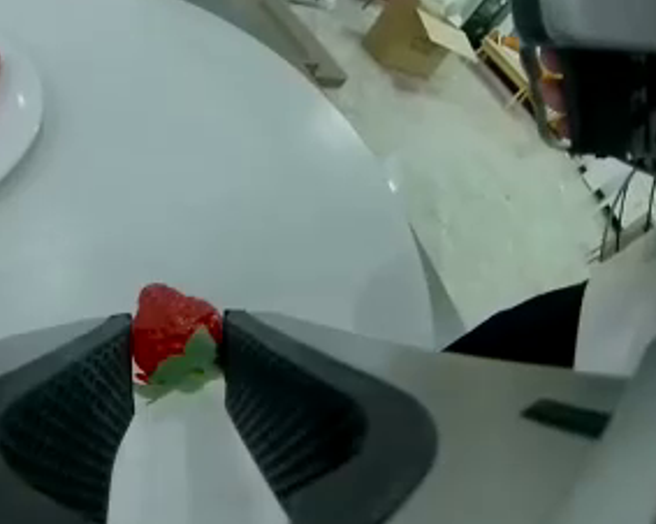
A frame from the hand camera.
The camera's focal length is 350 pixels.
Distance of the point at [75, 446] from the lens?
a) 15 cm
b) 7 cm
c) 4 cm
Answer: b)
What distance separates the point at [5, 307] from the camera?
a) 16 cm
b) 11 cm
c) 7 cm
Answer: b)
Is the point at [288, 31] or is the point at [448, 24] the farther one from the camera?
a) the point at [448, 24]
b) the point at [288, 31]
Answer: a)
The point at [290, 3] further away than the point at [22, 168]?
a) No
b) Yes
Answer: b)
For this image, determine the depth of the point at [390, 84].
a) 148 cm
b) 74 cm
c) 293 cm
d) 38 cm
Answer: c)
